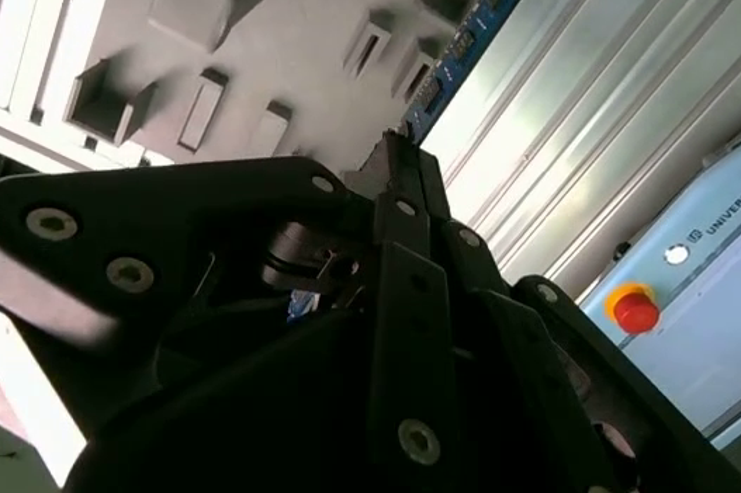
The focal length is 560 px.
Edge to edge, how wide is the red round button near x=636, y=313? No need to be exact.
29mm or so.
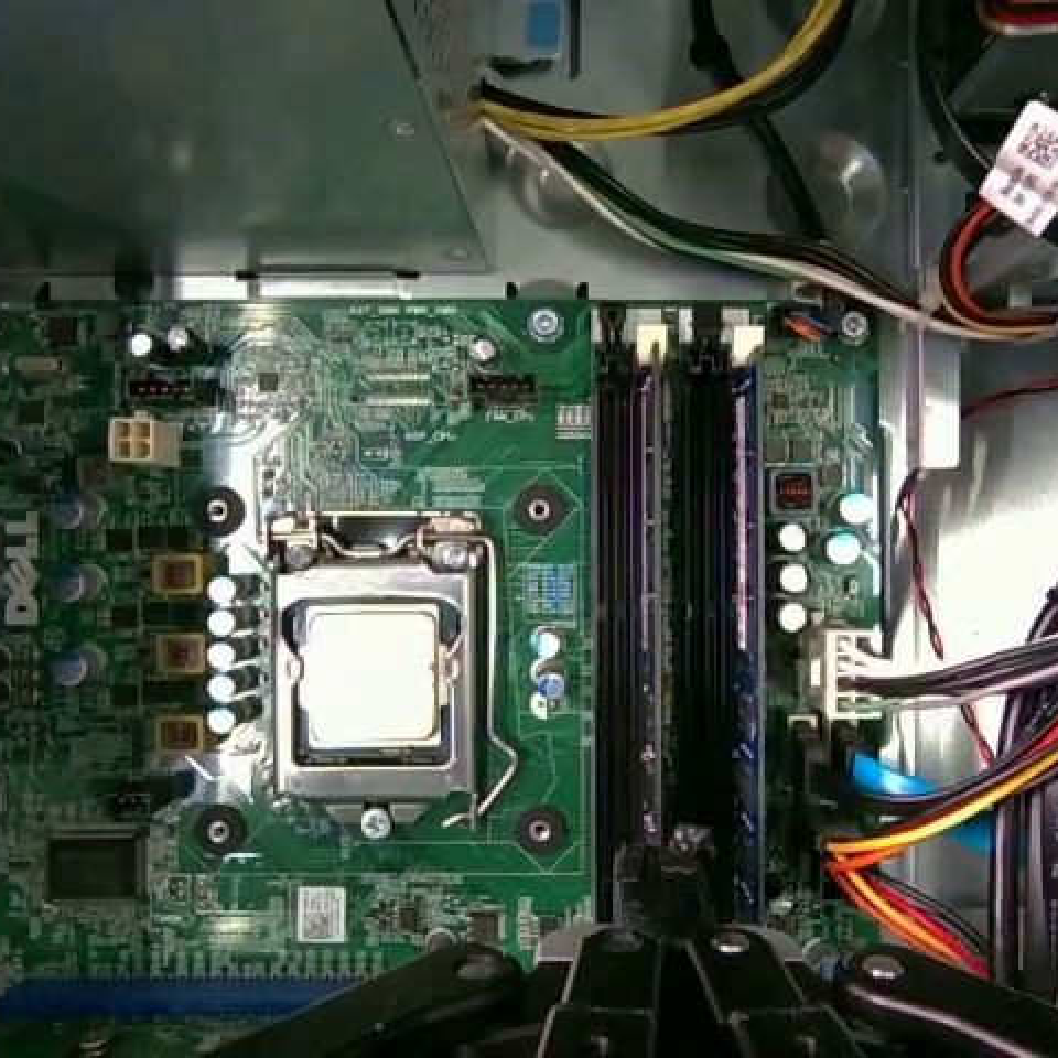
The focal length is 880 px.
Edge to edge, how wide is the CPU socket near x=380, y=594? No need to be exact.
47mm or so.
